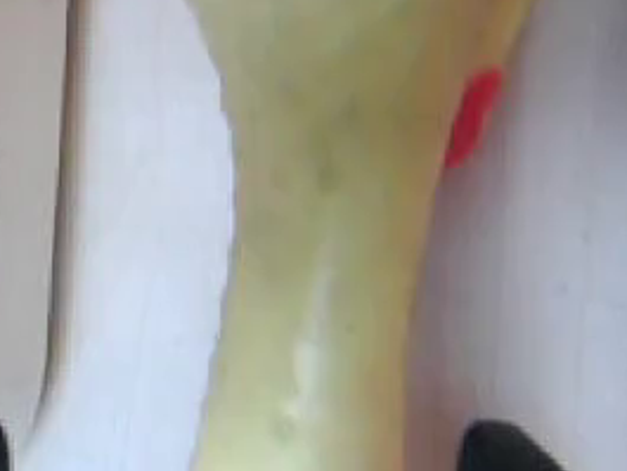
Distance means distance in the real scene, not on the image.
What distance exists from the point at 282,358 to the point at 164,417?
0.095 metres

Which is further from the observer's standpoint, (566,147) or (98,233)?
(98,233)

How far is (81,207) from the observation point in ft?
0.751

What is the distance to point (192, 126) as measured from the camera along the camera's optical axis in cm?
21.3

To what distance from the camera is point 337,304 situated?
0.128m

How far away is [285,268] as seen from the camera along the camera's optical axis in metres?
0.129

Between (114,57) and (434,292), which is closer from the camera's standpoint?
(434,292)

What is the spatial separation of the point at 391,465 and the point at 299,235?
0.032 metres

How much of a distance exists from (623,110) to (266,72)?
7.3 cm

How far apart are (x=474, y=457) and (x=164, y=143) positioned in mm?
121

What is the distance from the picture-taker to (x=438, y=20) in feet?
0.383

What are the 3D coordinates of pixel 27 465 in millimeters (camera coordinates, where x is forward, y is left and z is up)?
(242, 60, -48)

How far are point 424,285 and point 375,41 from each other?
81mm

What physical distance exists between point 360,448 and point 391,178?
0.107ft

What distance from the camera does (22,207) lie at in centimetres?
21.7

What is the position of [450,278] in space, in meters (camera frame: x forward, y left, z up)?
(0.188, -0.022, -0.007)

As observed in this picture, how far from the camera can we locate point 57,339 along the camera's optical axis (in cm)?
23.5

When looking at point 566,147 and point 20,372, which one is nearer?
point 566,147

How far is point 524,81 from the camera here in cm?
17.9

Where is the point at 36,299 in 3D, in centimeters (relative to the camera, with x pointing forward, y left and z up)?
(22.3, 5.4, -1.2)

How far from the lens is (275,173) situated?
0.125 m
